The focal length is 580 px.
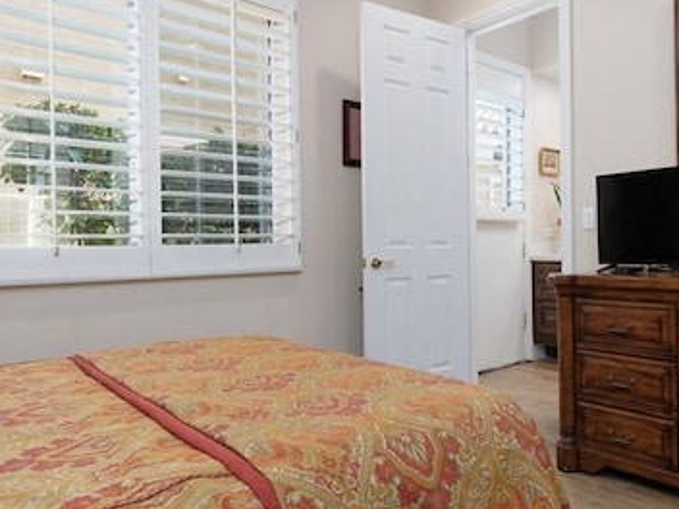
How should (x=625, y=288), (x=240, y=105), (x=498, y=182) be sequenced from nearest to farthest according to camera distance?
(x=625, y=288), (x=240, y=105), (x=498, y=182)

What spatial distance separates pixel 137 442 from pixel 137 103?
2238 mm

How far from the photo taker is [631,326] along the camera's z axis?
91.1 inches

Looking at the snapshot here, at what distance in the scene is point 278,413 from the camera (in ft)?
4.09

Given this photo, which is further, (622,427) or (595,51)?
(595,51)

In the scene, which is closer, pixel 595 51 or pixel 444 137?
pixel 595 51

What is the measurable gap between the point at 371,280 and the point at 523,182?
2.32 metres

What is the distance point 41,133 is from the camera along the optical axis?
9.10 feet

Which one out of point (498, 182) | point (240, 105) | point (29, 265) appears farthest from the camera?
point (498, 182)

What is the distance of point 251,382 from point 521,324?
400 centimetres

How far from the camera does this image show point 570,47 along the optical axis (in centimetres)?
307

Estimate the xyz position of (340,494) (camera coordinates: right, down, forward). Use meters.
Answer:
(0.01, 0.40, 0.98)

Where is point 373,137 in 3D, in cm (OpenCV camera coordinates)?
(22, -69, 340)

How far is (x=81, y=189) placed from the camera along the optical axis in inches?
113

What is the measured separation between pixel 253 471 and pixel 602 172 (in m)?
2.62

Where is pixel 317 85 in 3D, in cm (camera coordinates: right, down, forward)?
(-11, -104, 362)

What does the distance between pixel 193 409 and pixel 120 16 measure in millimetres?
2342

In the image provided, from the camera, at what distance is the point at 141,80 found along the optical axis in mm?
3031

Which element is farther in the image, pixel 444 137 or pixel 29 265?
pixel 444 137

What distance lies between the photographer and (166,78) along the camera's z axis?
10.2 ft

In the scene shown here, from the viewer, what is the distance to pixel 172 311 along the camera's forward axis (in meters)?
3.15

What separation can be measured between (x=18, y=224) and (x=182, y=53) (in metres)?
1.13

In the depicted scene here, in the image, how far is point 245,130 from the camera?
3380 mm
